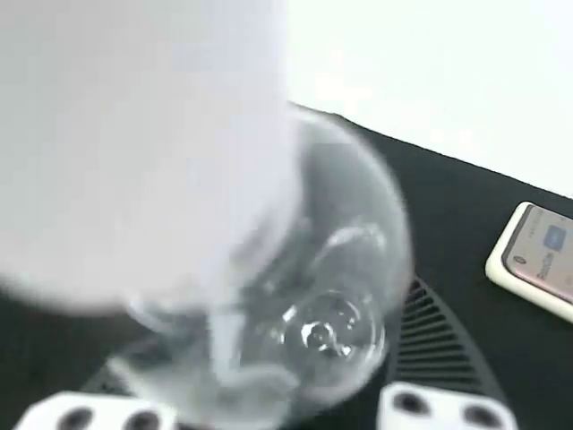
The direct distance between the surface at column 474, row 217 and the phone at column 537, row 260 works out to 0.043 m.
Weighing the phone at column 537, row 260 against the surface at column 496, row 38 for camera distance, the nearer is the phone at column 537, row 260.
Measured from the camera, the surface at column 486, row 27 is 0.267 m away.
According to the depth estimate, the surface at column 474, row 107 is 0.291 m from the camera.
